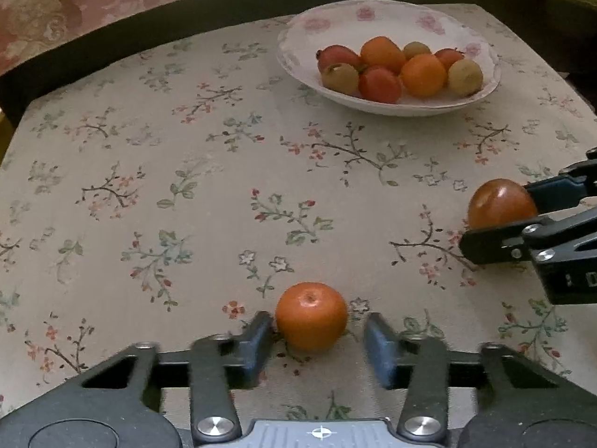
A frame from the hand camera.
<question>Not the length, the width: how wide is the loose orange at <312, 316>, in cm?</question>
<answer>3.2 centimetres</answer>
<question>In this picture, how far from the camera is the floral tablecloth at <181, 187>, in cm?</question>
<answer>21.6 centimetres</answer>
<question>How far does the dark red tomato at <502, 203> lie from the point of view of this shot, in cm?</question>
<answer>16.3 centimetres</answer>
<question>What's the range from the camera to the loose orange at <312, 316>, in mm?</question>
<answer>145 millimetres</answer>
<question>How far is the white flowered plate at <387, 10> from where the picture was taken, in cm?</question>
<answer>29.1 centimetres</answer>
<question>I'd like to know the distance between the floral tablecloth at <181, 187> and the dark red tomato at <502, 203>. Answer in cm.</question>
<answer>19.3 centimetres</answer>
